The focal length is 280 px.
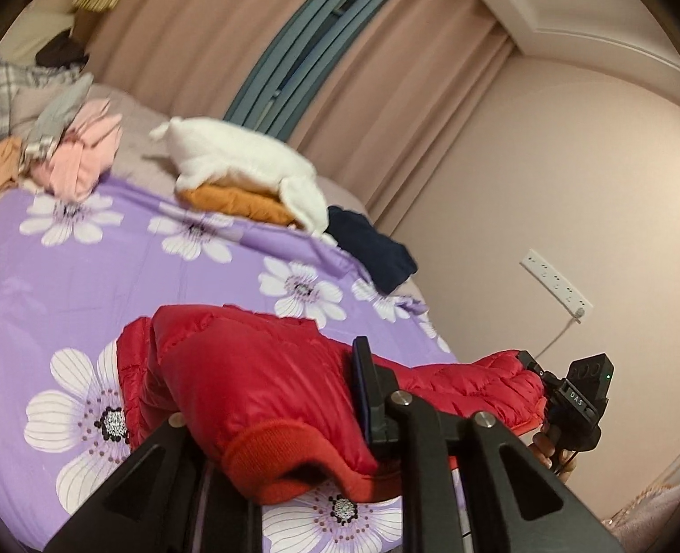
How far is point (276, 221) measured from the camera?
670mm

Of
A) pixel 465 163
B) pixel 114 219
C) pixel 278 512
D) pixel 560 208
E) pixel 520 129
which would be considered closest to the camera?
pixel 278 512

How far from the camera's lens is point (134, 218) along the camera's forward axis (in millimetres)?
472

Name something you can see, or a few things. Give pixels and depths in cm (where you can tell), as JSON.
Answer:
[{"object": "wall socket", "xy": [557, 284], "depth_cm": 92.8}, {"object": "white garment", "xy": [245, 157], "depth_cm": 60.0}, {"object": "purple floral bedspread", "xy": [111, 271], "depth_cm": 34.2}, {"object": "red jacket", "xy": [262, 387]}]

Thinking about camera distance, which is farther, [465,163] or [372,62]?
[465,163]

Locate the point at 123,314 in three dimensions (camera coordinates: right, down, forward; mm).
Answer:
(-314, 55, 307)

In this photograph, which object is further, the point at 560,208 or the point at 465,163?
the point at 465,163

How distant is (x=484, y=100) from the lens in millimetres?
1450

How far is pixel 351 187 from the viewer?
60.40 inches

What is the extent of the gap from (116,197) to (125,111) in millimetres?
671

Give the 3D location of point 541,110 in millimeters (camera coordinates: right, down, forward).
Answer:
(1200, -984, 1068)

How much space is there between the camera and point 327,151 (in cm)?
137.4

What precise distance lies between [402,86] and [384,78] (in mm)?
128

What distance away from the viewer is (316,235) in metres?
0.741

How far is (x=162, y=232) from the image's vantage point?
50.3cm

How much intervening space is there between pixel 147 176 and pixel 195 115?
2.567 ft

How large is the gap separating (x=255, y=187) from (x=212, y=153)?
14.3 cm

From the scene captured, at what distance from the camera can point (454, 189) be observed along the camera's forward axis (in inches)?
61.45
